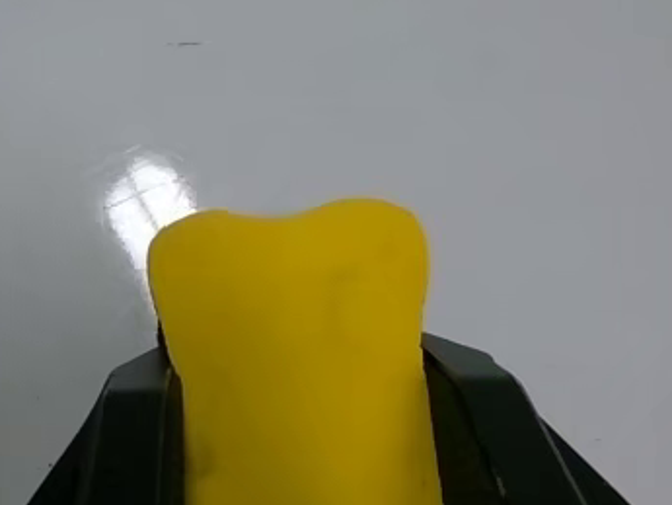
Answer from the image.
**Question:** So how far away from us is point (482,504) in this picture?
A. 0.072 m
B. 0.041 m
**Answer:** A. 0.072 m

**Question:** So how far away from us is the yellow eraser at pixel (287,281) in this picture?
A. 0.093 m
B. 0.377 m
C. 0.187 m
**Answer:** A. 0.093 m

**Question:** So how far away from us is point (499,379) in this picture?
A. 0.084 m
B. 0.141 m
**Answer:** A. 0.084 m

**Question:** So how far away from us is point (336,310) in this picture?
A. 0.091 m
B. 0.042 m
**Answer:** A. 0.091 m

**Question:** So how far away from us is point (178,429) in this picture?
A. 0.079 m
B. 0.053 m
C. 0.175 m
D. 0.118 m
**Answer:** A. 0.079 m

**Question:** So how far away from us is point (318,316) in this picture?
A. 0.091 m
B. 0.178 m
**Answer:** A. 0.091 m

